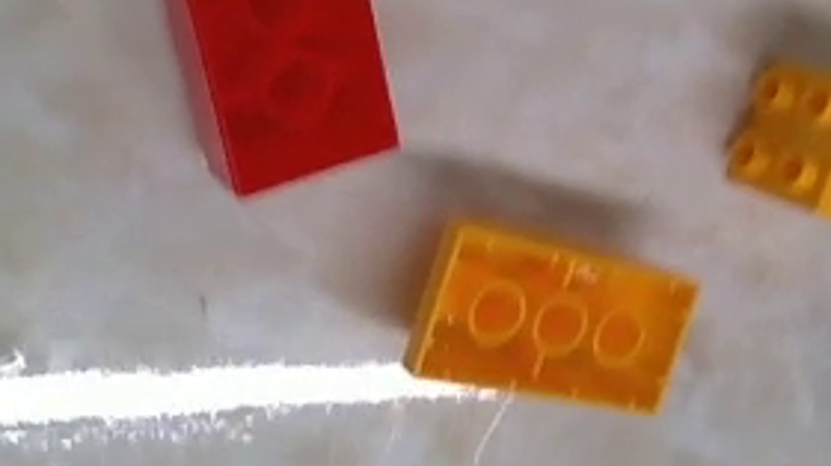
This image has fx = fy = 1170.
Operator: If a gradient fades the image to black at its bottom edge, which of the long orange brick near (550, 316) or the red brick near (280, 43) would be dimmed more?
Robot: The long orange brick.
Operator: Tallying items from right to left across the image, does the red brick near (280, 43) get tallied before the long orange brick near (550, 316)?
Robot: No.
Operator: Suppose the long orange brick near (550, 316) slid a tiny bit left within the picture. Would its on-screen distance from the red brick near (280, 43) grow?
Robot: No.
